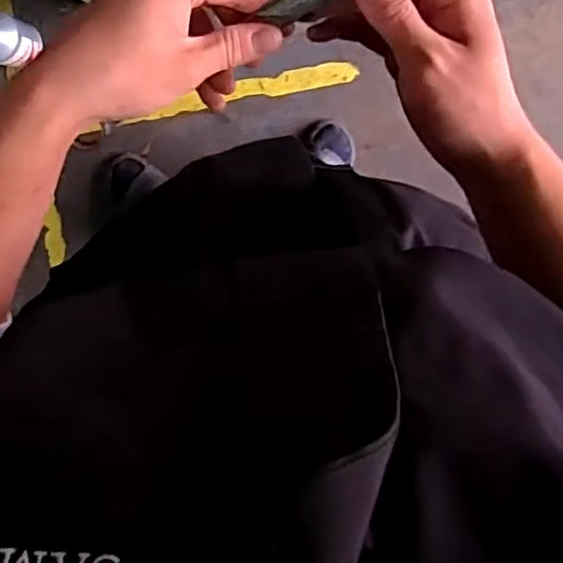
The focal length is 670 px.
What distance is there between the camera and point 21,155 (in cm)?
30.3

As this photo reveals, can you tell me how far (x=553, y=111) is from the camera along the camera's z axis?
1.434 meters

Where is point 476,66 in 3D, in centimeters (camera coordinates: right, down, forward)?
(9.8, -10.9, 33.4)

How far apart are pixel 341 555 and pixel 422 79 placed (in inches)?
9.30

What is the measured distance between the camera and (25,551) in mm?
214

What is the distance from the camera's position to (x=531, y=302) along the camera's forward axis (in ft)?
1.037

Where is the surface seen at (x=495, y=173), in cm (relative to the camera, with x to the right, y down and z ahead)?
(11.1, -5.9, 36.1)

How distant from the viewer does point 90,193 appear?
1.417 m

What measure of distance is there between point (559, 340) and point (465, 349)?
67 mm

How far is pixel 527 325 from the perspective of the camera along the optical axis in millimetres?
303

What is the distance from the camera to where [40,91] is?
0.964 ft

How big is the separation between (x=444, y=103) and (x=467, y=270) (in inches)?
3.34

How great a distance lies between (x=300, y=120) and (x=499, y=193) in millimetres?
1110

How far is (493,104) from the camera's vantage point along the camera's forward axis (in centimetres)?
34.1

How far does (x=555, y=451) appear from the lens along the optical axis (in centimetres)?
22.9

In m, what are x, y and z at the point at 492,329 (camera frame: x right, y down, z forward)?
(0.081, 0.015, 0.284)

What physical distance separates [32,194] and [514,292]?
9.09 inches

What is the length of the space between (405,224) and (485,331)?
0.205 meters
